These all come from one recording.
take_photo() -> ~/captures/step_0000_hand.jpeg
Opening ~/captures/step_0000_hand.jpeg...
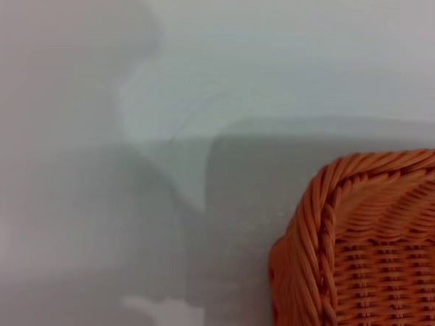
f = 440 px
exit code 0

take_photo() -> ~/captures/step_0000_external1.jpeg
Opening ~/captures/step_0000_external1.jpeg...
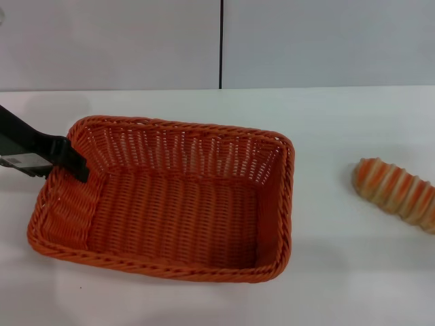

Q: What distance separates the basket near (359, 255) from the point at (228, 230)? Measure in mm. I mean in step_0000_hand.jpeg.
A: approximately 78 mm
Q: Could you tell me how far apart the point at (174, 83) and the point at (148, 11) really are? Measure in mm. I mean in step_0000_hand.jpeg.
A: approximately 52 mm
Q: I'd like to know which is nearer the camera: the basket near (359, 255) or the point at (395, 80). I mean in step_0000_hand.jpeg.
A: the basket near (359, 255)
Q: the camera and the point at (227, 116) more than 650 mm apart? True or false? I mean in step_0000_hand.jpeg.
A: false
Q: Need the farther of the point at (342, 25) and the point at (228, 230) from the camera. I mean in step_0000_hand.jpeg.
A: the point at (342, 25)
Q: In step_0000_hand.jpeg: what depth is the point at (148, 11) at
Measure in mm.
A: approximately 293 mm
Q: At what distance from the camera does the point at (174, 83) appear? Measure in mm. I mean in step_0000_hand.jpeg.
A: approximately 286 mm
